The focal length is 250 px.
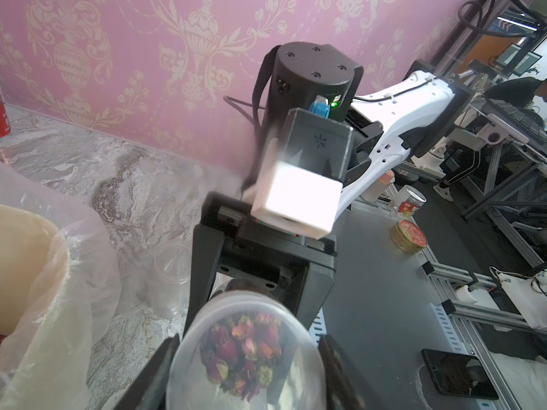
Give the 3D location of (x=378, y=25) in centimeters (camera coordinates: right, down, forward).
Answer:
(22.4, -36.4, 56.8)

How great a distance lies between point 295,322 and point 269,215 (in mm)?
39

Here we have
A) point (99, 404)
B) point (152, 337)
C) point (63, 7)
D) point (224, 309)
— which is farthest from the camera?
point (63, 7)

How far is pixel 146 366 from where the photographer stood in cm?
6.9

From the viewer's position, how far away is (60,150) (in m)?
0.518

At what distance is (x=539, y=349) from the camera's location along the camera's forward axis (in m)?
0.770

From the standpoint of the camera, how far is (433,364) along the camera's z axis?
0.562 meters

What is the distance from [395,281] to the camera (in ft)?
2.288

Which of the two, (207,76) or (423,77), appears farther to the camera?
(207,76)

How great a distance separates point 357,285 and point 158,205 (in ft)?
1.644

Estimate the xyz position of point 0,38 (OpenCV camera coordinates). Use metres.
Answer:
(-0.622, -0.354, 0.512)

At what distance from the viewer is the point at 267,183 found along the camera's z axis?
0.334ft

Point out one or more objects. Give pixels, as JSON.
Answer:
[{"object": "clear plastic bag", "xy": [78, 280]}]

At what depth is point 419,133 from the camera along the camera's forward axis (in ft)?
1.389

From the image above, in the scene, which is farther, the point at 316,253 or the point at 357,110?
the point at 357,110

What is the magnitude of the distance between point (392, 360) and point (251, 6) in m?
0.745

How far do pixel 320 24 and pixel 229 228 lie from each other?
556 millimetres

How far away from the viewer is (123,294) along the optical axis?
392mm
